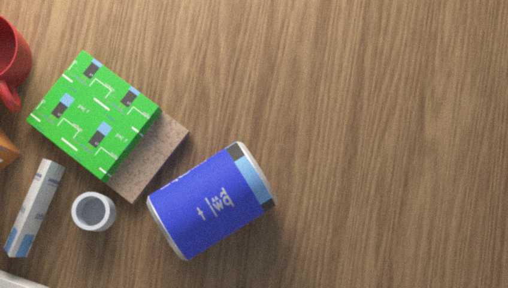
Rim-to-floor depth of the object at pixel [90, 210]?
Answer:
3 cm
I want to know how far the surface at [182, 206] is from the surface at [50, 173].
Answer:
14 cm
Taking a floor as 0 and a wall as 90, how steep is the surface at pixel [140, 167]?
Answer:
0 deg
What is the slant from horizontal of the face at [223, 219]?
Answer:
39 deg
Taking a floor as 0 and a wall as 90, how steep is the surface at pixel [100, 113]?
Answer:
9 deg
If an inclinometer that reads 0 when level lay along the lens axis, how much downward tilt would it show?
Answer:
82 deg
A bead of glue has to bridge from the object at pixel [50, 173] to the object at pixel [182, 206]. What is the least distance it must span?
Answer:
10 cm
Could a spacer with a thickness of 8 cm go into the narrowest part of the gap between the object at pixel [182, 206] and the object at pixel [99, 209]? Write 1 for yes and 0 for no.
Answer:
0
